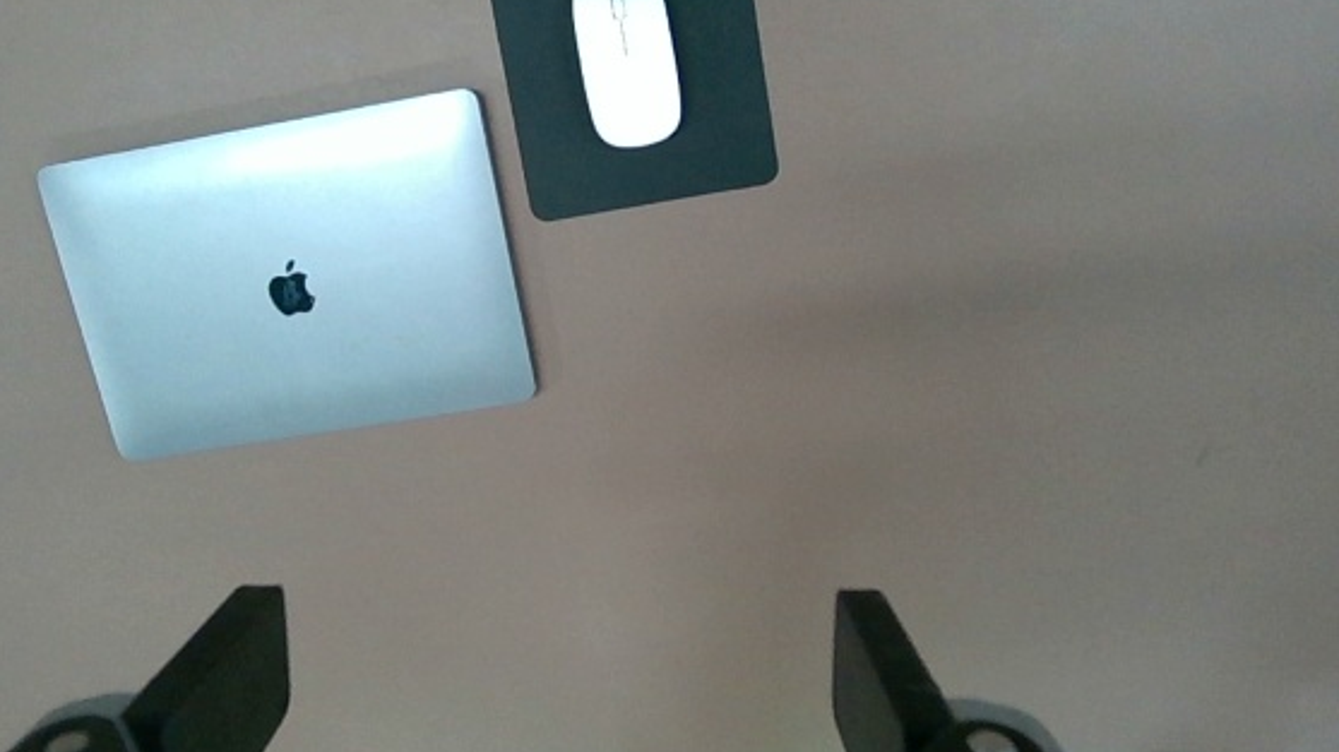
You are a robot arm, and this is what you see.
Along a one-metre shelf, which could you line up fewer of, end to end: the mouse or the silver laptop?
the silver laptop
If this shot were displayed mirrored, like a selfie preview, is the mouse on the left or right of the silver laptop?
left
Claim one says the silver laptop is the smaller object; claim two says the mouse is the smaller object. Which is right, claim one or claim two?
claim two
If the picture were flipped upside down, would the mouse be above the silver laptop?
no
If the silver laptop were pushed to the left in the image, would it end up nearer the photo's centre?
no
